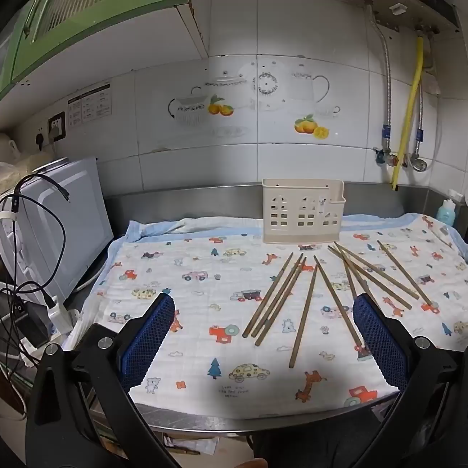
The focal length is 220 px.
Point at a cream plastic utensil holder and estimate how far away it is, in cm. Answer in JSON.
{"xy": [302, 210], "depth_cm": 49.1}
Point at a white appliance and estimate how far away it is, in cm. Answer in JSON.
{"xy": [84, 216], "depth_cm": 39.3}
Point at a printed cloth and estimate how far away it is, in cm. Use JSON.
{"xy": [216, 267], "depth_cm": 44.7}
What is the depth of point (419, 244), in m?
0.51
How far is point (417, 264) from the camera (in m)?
0.43
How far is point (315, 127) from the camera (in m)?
0.55
